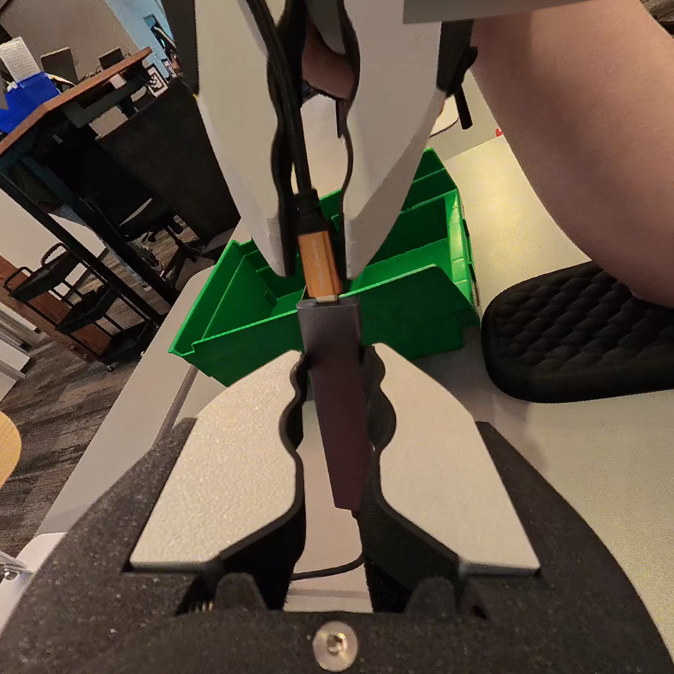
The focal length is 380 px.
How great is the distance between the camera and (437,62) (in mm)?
109

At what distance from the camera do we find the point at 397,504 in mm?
69

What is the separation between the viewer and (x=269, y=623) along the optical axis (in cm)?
4.7

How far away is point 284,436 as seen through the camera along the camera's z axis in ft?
0.28

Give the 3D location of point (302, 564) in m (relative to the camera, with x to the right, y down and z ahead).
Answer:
(-0.026, 0.174, 0.270)

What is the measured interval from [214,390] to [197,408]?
3.1 cm

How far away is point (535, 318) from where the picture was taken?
1.010 feet

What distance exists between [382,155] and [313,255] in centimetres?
3.4

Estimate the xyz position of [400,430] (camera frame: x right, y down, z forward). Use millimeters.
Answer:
(15, 23, 89)

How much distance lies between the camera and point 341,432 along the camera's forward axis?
14.9 centimetres

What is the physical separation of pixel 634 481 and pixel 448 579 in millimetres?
226

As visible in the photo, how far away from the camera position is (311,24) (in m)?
0.15

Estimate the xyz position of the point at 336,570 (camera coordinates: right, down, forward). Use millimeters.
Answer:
(0, 167, 253)

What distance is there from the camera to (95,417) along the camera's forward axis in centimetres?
225.6

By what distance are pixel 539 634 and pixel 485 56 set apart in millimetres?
239

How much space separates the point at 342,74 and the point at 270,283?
408 millimetres

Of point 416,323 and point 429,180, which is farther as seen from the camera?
point 429,180

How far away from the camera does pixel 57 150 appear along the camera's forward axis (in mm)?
2413

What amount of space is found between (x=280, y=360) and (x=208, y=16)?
9.6 cm
